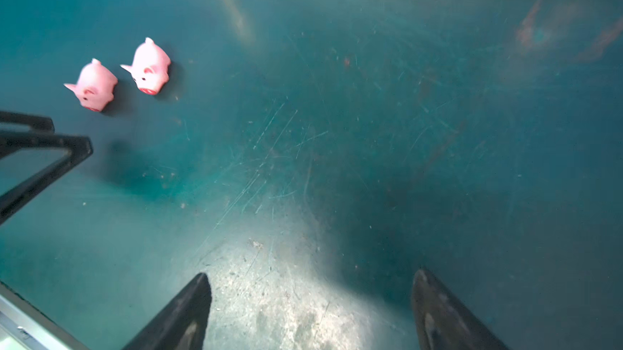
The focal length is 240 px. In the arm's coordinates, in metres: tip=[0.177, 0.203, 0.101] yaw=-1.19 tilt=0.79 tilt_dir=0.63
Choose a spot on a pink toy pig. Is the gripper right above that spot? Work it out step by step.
Pink toy pig: pixel (149, 67)
Spot straight below the gripper: (332, 257)
Error right in the image ≈ -0.172 m
Error up in the image ≈ 0.162 m
Image right, in the arm's axes = (cos(yaw), sin(yaw)) = (cos(-1.19), sin(-1.19)) = (0.372, -0.928)
Image up, in the arm's axes = (-sin(yaw), cos(yaw)) = (0.928, 0.372)
Move = error right × image right + error up × image up = -0.172 × (0.372, -0.928) + 0.162 × (0.928, 0.372) = (0.086, 0.220) m
Target = tip + move = (0.177, 0.203) + (0.086, 0.220) = (0.263, 0.423) m
Distance to move = √(0.086² + 0.220²) = 0.236 m
Lined up (within 0.02 m)? 0.236 ≥ 0.02, so no
